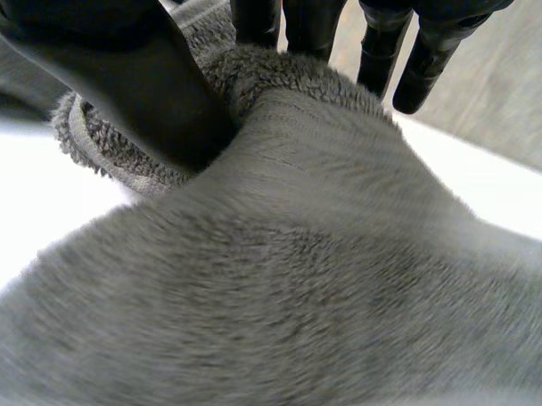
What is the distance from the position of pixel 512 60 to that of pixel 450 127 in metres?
0.140

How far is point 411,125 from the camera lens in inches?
26.53

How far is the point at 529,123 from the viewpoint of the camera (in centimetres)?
58.9

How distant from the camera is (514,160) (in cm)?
61.2

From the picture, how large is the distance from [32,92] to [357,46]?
0.680 m

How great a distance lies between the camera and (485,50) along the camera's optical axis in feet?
1.998

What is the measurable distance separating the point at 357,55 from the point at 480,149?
0.321 m

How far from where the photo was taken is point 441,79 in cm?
66.3

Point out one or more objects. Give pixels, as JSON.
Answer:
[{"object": "towel", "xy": [276, 260]}]

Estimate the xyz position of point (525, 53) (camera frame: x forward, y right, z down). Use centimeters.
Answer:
(57.5, 41.5, -24.3)

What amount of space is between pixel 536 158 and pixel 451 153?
0.535ft

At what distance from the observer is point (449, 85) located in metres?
0.658

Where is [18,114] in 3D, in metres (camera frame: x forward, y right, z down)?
(0.246, -0.181, -0.064)

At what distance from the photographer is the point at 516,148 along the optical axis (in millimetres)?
608

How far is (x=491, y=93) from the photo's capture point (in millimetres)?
617
